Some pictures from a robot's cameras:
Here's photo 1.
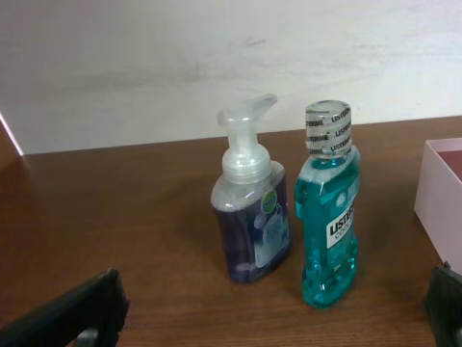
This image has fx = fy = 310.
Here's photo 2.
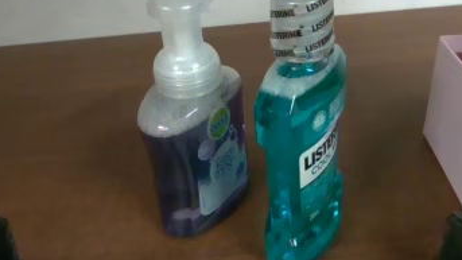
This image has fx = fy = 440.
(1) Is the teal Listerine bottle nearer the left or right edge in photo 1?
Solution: Right
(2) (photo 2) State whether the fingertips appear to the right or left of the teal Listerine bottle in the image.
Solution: Left
